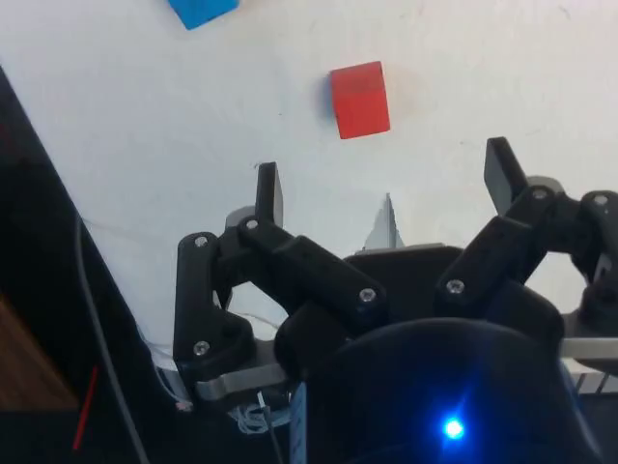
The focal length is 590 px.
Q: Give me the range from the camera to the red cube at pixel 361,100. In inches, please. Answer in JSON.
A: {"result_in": 21.2}
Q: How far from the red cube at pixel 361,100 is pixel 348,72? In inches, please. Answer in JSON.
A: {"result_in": 1.6}
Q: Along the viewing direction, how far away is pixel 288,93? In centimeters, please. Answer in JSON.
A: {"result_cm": 59.2}
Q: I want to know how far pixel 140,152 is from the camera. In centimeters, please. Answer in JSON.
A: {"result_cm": 64.9}
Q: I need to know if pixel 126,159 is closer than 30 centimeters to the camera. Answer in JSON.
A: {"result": false}
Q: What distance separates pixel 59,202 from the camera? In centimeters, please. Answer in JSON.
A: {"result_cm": 167.0}
